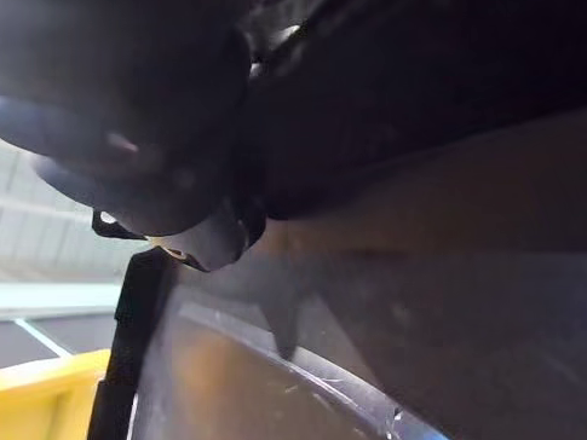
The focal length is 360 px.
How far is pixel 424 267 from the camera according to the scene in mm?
76

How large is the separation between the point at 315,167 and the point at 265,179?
0.01m

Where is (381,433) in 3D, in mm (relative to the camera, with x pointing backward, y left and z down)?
(-94, -22, 55)

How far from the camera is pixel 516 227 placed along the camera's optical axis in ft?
0.21

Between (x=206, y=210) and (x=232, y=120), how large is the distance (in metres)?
0.02

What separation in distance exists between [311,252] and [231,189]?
2.8cm

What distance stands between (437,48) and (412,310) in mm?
53

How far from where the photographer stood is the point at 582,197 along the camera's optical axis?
5.8 cm

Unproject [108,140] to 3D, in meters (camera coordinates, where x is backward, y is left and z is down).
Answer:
(-0.061, 0.031, -0.013)

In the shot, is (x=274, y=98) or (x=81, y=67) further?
(x=274, y=98)

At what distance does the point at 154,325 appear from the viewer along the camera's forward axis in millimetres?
224

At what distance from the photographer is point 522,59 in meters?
0.07

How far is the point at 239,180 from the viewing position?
95mm

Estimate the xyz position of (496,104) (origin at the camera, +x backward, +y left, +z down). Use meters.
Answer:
(-0.075, -0.040, -0.023)

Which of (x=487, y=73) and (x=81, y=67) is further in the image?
(x=487, y=73)

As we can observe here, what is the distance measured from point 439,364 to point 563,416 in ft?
0.07

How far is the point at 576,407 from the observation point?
6.0 centimetres

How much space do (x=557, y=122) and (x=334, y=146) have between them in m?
0.04

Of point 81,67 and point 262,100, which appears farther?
point 262,100

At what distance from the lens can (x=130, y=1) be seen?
47mm

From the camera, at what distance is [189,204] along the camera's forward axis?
0.08m
